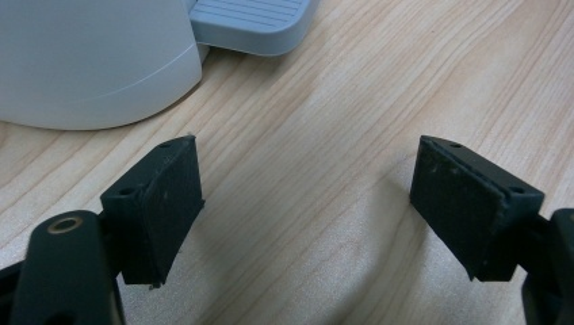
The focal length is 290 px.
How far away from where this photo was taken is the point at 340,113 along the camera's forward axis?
11.7 cm

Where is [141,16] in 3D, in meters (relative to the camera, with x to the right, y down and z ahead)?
(-0.040, -0.040, 0.080)

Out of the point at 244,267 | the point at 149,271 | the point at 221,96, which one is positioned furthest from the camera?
the point at 221,96

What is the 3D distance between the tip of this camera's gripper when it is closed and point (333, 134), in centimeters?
1.9

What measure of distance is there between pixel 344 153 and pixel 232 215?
4.6 centimetres

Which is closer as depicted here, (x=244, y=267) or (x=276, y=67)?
(x=244, y=267)

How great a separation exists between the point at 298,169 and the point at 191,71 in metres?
0.05

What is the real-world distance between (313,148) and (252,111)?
0.03 meters

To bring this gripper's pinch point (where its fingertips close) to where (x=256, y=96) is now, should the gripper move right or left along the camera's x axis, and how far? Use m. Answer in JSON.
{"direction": "left", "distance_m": 0.023}

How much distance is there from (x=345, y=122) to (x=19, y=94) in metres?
0.11

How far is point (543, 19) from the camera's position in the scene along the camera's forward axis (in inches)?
5.61

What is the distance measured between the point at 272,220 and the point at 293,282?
0.067 feet

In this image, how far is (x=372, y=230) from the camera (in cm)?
9.7

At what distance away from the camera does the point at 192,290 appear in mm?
89

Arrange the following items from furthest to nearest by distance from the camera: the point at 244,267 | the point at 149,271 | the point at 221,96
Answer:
1. the point at 221,96
2. the point at 244,267
3. the point at 149,271

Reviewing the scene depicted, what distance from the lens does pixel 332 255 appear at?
93 millimetres

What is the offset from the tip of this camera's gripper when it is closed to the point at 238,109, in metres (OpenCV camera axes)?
(-0.029, -0.028, 0.005)

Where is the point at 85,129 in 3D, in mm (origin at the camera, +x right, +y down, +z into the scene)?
(-74, -12, 107)

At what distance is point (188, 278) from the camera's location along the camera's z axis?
90mm

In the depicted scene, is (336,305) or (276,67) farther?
(276,67)

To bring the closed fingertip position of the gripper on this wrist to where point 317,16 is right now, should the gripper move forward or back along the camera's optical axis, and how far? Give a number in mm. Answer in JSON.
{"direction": "forward", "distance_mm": 28}

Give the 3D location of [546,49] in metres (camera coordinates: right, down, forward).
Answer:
(0.120, -0.052, 0.134)

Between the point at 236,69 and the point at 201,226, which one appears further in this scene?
the point at 236,69

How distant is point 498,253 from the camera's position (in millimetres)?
60

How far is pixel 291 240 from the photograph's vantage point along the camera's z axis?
0.10m

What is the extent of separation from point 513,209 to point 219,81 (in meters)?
0.11

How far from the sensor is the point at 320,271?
0.09 meters
